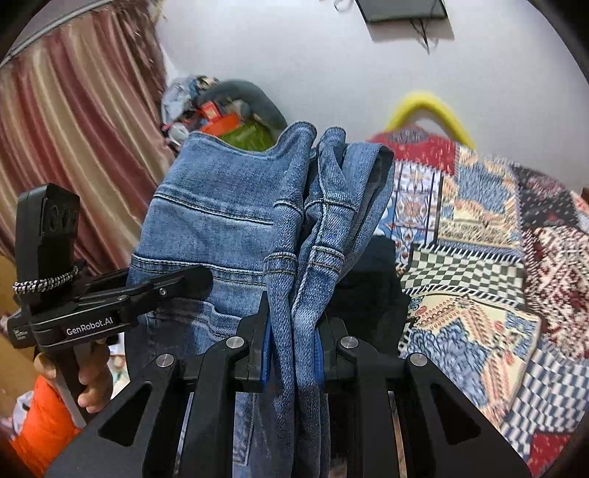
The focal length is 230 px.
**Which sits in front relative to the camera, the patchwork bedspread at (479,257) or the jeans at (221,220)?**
the jeans

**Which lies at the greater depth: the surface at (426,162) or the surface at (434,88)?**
the surface at (434,88)

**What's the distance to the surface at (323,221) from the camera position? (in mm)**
111 mm

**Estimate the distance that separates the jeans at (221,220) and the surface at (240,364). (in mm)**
105 mm

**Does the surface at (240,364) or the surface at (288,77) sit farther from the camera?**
the surface at (288,77)

